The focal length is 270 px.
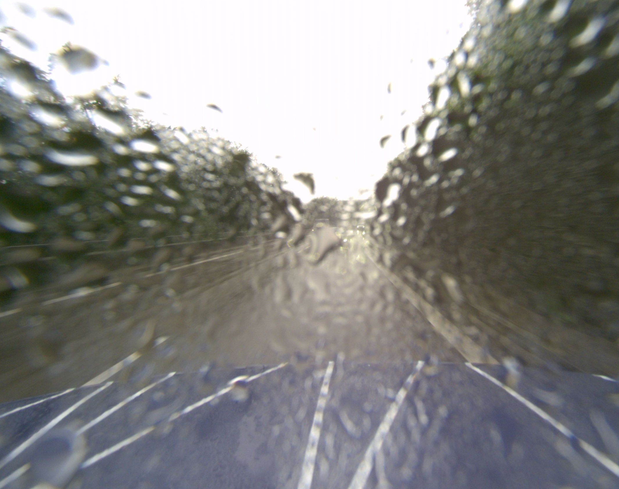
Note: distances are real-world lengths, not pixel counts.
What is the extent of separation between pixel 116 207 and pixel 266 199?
3606 cm

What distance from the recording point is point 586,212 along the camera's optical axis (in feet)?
10.6

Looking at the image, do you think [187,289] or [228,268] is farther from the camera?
[228,268]

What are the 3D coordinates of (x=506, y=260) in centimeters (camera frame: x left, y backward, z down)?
(-368, -466, 31)

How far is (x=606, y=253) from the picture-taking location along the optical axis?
9.36ft

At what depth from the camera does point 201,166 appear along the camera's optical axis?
128ft

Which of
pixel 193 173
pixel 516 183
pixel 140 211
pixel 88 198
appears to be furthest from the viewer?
pixel 193 173

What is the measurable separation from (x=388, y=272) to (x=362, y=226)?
65.5 meters

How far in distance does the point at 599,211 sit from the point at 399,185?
15051mm

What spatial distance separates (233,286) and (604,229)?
7.76 metres

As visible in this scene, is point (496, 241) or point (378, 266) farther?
point (378, 266)

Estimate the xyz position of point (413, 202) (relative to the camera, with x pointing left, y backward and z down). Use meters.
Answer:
(-5.06, -12.39, -2.03)

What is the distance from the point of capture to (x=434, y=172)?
1013cm

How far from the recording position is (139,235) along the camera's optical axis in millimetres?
20282

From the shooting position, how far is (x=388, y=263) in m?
10.8

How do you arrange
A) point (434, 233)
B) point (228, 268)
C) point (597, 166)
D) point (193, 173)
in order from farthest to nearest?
point (193, 173), point (228, 268), point (434, 233), point (597, 166)

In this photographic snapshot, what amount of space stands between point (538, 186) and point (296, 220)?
5801 cm

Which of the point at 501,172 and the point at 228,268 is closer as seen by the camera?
the point at 501,172

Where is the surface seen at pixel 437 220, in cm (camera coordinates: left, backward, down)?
(-435, -854, -82)

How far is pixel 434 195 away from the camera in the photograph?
9.40m

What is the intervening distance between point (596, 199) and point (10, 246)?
78.3ft

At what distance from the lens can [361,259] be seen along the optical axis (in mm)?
12489

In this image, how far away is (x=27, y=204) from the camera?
18091 millimetres
